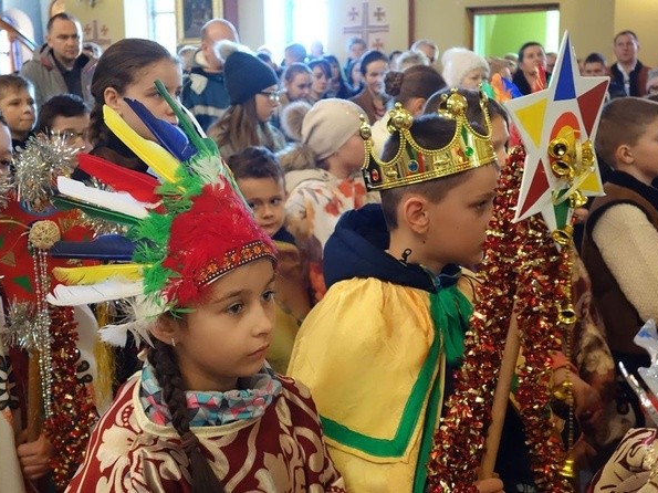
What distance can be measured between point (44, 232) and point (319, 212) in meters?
1.68

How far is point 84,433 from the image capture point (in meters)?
2.42

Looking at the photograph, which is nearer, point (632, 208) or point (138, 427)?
point (138, 427)

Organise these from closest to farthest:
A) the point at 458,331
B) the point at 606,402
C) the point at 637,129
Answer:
the point at 458,331
the point at 606,402
the point at 637,129

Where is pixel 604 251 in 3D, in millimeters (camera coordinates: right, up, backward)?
(1041, -19, -3354)

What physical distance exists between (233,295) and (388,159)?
0.75 metres

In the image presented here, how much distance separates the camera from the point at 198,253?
1.86 m

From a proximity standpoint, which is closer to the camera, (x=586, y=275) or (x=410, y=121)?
(x=410, y=121)

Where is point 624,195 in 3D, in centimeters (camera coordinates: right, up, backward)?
(113, 20, -339)

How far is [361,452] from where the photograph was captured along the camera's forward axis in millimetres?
2179

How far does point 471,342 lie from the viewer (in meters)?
2.07

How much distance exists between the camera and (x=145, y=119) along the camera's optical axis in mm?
1960

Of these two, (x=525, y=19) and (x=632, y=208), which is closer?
(x=632, y=208)

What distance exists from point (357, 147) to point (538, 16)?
12081 mm

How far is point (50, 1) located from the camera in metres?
16.1

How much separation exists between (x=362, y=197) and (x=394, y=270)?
1766 millimetres

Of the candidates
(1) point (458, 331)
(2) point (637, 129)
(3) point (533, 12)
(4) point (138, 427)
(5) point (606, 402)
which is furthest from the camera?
(3) point (533, 12)

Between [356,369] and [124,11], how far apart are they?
14.3m

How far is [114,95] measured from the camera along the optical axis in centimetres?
297

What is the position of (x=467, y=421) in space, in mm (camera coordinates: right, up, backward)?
(318, -404, -2041)

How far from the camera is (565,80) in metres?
1.94

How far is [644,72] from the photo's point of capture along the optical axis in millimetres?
10239

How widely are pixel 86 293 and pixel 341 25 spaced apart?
45.3ft
